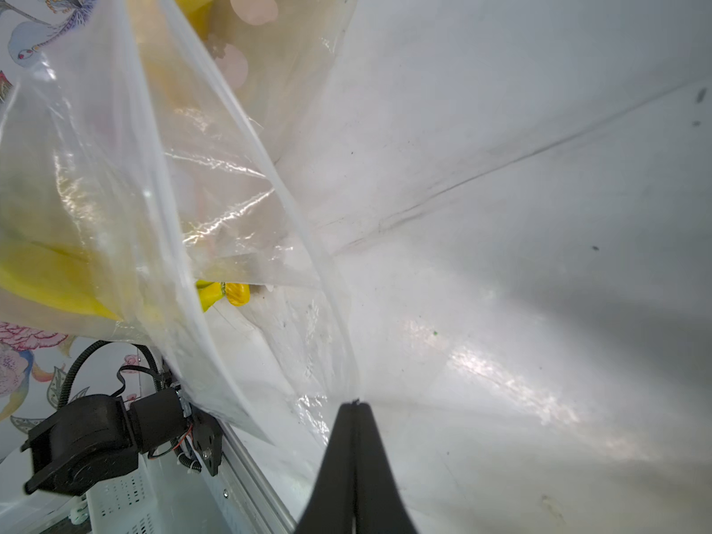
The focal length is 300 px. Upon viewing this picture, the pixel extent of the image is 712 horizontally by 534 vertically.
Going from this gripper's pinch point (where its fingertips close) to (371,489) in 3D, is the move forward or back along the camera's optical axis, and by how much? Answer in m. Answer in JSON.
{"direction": "back", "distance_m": 0.033}

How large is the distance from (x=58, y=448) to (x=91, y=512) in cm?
43.9

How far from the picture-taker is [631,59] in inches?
3.52

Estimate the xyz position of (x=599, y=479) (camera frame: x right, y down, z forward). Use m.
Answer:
(0.090, 0.073, 0.113)

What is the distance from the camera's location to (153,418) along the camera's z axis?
0.382 meters

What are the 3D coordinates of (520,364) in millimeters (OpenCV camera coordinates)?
(68, 37, 125)

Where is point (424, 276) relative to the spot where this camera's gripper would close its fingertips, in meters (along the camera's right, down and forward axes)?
(0.034, -0.043, 0.051)

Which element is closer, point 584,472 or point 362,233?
point 584,472

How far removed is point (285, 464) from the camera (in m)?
0.271

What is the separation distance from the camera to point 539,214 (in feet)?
0.368

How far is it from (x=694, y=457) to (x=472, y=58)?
0.148 m

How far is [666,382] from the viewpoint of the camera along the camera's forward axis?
0.097m

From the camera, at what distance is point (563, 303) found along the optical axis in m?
0.112

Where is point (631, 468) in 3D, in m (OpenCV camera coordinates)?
(0.095, 0.065, 0.106)

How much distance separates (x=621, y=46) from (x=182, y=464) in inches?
26.55

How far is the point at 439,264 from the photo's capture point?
0.142 m

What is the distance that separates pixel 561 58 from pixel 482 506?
0.179 meters

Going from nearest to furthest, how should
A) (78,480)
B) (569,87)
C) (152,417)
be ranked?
1. (569,87)
2. (78,480)
3. (152,417)

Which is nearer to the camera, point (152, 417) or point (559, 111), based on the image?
point (559, 111)

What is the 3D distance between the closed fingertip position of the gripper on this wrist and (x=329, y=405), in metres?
0.126

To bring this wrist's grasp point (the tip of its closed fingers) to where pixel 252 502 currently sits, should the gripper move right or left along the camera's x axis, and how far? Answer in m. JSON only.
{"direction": "left", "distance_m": 0.113}

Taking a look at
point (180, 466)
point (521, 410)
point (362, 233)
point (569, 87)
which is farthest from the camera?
point (180, 466)

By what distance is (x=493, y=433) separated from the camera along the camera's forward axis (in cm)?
13.8

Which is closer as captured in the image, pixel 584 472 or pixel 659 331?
pixel 659 331

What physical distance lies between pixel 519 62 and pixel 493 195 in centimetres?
4.5

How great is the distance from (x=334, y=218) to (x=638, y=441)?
15.9 cm

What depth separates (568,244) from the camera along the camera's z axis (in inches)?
4.25
